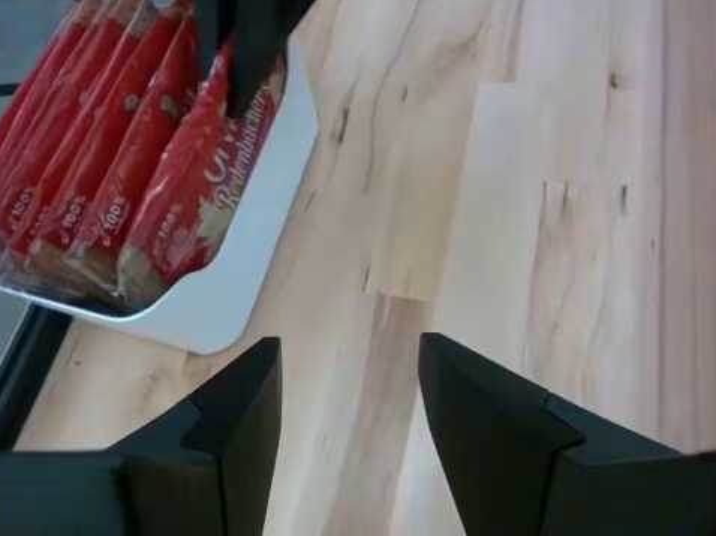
Are the gripper and the bin at x=217, y=289 aligned to within 3 centimetres? No.
Given the gripper's current pointing direction, how far ahead of the fingertips is the bin at x=217, y=289? Give it in centimeters. Number only. 12.5
